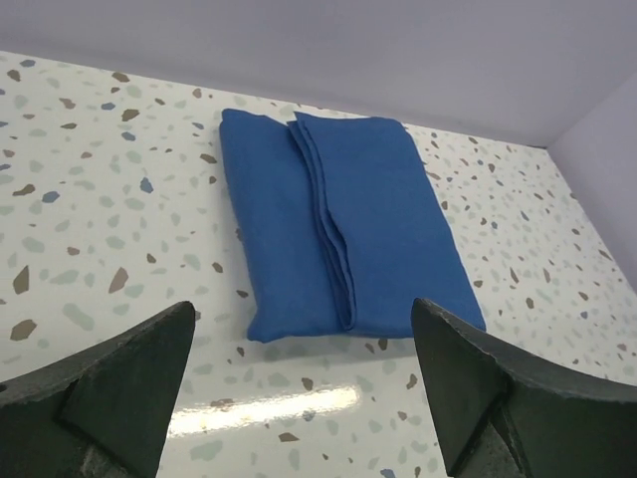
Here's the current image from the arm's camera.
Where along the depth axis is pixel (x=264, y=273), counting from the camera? roughly 352 mm
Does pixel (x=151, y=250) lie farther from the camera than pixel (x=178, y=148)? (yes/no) no
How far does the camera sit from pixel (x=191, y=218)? roughly 424 mm
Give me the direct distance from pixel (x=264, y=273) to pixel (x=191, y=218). roughly 128 mm
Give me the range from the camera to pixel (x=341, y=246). roughly 383 mm
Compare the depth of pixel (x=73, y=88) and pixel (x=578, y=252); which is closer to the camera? pixel (x=73, y=88)
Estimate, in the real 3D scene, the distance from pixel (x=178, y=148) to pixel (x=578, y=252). roughly 670 mm
